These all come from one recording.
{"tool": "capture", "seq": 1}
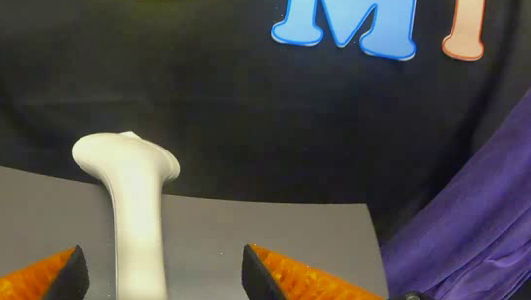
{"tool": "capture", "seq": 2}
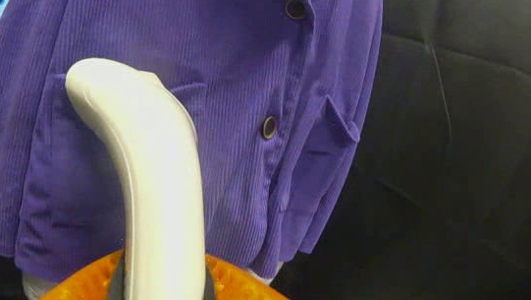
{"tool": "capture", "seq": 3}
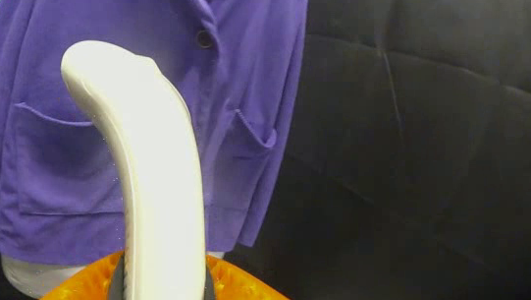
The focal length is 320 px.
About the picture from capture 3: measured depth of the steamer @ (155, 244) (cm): 10.5
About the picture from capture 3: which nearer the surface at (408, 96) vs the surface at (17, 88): surface at (17, 88)
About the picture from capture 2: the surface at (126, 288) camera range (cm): 9.9
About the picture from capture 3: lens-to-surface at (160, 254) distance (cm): 10.4
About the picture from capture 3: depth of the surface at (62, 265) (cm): 32.9
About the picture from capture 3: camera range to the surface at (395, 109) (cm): 75.6
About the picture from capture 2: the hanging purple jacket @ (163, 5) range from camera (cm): 21.8
